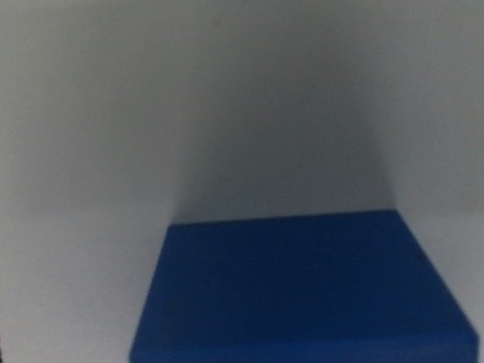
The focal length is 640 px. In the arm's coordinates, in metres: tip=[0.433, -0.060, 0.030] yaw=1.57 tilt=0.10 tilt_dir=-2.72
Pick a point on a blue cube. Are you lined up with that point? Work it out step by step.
Blue cube: pixel (306, 333)
Spot straight below the gripper: (250, 330)
Offset right in the picture: about 0.009 m
Offset up in the picture: about 0.006 m
Picture right, in the arm's axes = (cos(yaw), sin(yaw)) = (cos(1.57), sin(1.57)) = (0.001, 1.000)
Picture up, in the arm's axes = (-sin(yaw), cos(yaw)) = (-1.000, 0.001)
Move = offset right * picture right + offset up * picture up = 0.009 * (0.001, 1.000) + 0.006 * (-1.000, 0.001) = (-0.006, 0.009) m
Target = tip + move = (0.433, -0.060) + (-0.006, 0.009) = (0.427, -0.051) m
Distance to move = sqrt((-0.006)^2 + 0.009^2) = 0.011 m
Lined up (within 0.02 m)? 0.011 < 0.02, so yes
